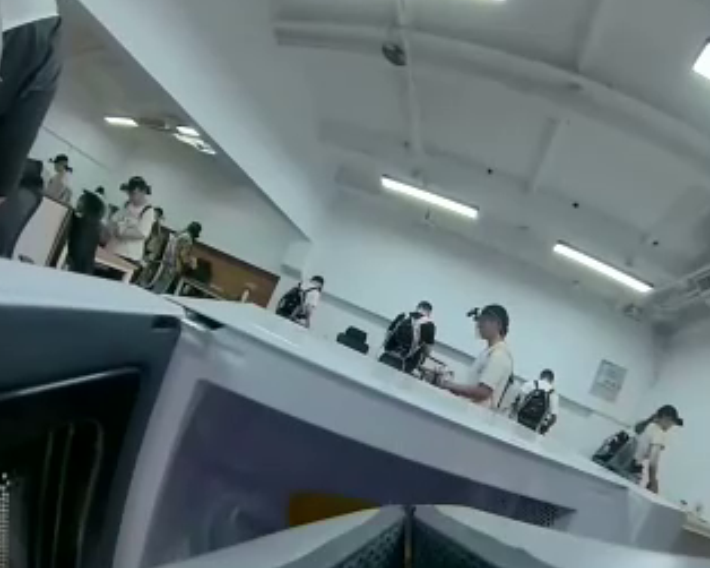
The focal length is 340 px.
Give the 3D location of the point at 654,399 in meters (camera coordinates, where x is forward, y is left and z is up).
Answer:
(3.579, -4.259, -1.507)

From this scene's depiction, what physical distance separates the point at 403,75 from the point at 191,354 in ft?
11.70

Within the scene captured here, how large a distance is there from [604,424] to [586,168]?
3483mm

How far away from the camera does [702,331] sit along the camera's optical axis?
314.1cm

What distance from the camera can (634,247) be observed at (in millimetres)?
3343

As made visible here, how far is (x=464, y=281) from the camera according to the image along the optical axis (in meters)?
4.71

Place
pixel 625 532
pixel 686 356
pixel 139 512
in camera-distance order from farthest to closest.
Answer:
pixel 686 356 > pixel 625 532 > pixel 139 512

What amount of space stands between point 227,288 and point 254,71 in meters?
3.04

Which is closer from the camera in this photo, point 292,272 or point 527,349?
point 527,349

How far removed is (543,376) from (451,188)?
2.65 metres

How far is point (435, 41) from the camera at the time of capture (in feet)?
8.22

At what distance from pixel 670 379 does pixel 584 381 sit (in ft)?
4.15

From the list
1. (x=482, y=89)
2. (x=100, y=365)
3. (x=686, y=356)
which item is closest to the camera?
(x=100, y=365)

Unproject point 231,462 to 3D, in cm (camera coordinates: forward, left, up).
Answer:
(32.9, 13.8, -18.8)

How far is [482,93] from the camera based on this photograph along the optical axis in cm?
282.3

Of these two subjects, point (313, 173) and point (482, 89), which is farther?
point (313, 173)

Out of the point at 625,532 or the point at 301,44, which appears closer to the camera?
the point at 625,532

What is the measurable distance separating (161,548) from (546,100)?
314.6cm

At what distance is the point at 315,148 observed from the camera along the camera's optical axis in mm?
4574

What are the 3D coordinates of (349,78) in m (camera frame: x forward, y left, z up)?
(3.413, 0.094, 2.159)

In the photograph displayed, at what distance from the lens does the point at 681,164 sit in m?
1.97

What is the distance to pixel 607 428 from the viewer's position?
3746 millimetres

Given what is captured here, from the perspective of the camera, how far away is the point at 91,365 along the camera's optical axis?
92 millimetres
